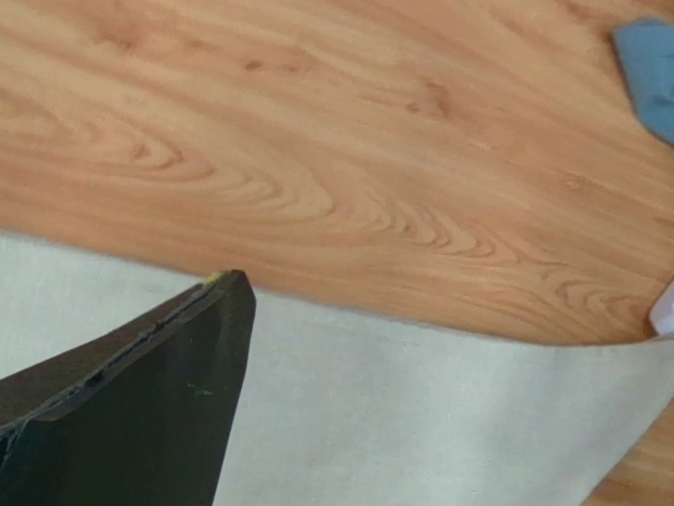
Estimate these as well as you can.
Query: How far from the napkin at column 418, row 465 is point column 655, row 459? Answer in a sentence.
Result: The distance of point column 655, row 459 from the napkin at column 418, row 465 is about 161 millimeters.
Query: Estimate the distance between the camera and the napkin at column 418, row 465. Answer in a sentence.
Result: The napkin at column 418, row 465 is at a depth of 446 millimeters.
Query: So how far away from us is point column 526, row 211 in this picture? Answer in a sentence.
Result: From where the picture was taken, point column 526, row 211 is about 493 millimeters away.
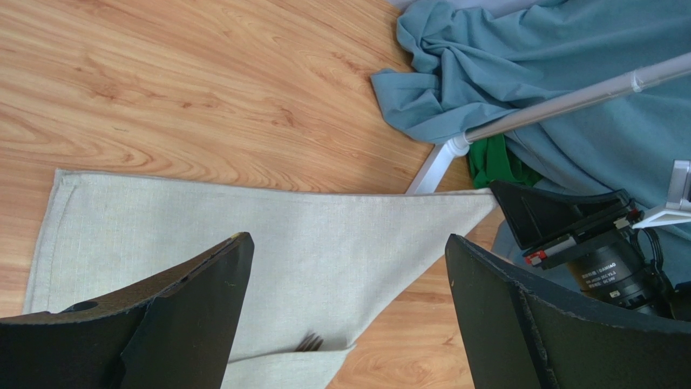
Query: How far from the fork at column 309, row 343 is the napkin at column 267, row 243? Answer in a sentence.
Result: The distance of the napkin at column 267, row 243 from the fork at column 309, row 343 is about 125 millimeters.
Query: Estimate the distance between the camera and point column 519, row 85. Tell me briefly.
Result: Point column 519, row 85 is at a depth of 478 millimeters.
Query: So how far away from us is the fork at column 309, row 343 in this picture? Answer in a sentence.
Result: From where the picture was taken, the fork at column 309, row 343 is about 401 millimeters away.
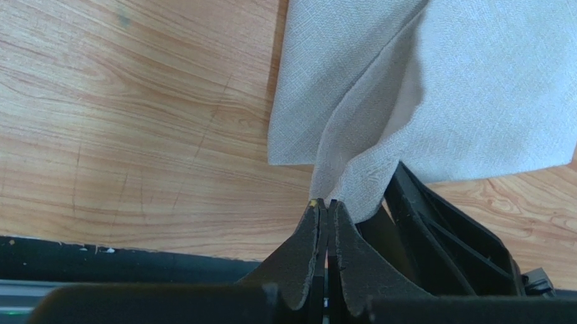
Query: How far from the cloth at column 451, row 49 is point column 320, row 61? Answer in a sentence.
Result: The distance of point column 320, row 61 from the cloth at column 451, row 49 is about 78 millimeters.
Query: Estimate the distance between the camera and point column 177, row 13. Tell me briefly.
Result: Point column 177, row 13 is at a depth of 174 millimeters.
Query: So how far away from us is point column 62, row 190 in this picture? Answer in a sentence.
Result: From where the picture was taken, point column 62, row 190 is about 191 millimeters away.
